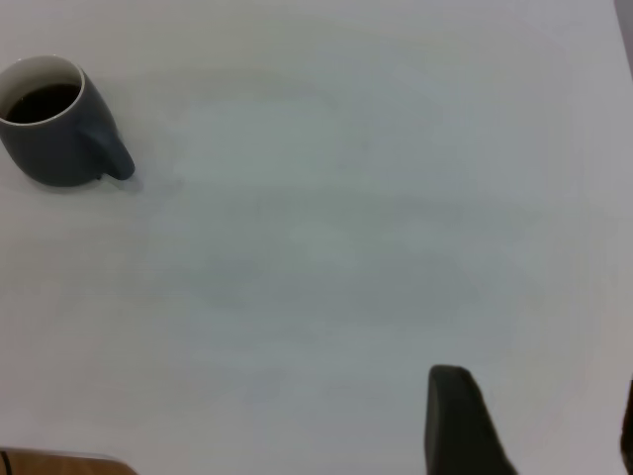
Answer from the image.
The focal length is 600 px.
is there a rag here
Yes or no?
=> no
